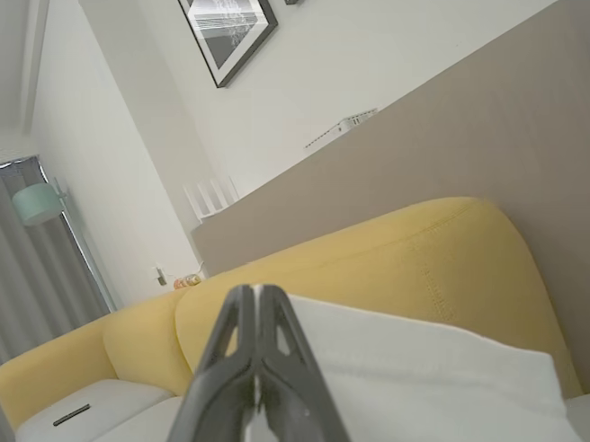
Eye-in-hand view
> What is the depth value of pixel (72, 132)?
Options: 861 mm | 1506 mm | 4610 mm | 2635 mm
2635 mm
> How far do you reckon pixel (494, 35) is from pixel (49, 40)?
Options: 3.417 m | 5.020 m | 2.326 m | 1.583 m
2.326 m
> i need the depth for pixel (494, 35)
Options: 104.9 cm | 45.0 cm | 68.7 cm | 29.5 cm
104.9 cm
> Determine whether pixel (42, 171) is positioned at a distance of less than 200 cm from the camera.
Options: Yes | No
No
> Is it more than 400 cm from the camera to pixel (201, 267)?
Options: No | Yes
No
